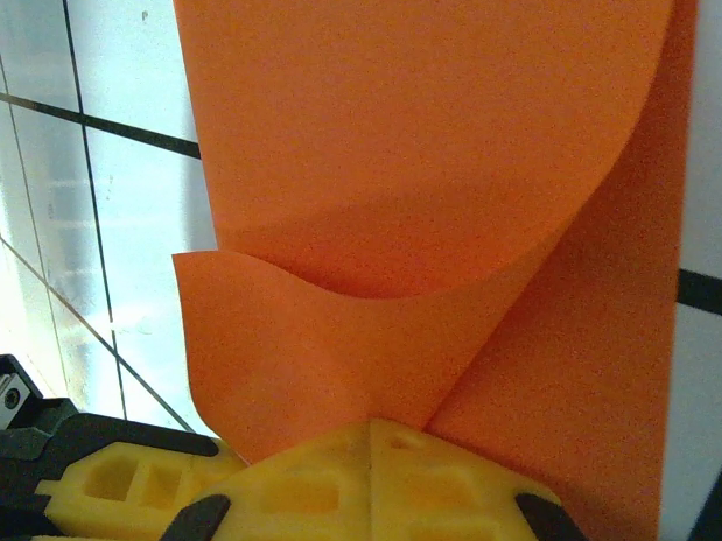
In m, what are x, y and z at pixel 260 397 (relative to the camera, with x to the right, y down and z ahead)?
(-0.023, 0.029, 0.104)

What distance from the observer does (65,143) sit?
0.185 meters

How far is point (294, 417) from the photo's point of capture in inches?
3.91

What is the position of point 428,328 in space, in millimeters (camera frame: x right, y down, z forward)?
(11, 9, 72)

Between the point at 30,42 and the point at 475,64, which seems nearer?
the point at 475,64

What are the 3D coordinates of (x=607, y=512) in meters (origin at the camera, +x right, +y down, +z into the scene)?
(0.035, 0.034, 0.064)

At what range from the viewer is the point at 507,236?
0.063 meters

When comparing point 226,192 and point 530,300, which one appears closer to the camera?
point 530,300

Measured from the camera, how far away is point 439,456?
73 millimetres

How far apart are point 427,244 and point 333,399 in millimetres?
38

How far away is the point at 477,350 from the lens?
7.0cm

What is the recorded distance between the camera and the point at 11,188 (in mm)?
270

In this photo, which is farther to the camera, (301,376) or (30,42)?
(30,42)

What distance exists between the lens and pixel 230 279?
0.100m

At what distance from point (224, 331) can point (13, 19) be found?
188 mm

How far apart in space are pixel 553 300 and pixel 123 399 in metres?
0.212

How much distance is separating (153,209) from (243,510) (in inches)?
4.28

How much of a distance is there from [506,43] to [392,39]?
0.060 ft

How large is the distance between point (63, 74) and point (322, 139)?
14.4 cm

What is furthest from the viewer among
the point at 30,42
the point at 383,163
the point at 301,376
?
the point at 30,42

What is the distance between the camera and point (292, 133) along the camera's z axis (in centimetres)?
8.5

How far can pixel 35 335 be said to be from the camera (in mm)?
323

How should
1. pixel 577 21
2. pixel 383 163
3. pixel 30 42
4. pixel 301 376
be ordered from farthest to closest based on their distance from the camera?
pixel 30 42
pixel 301 376
pixel 383 163
pixel 577 21
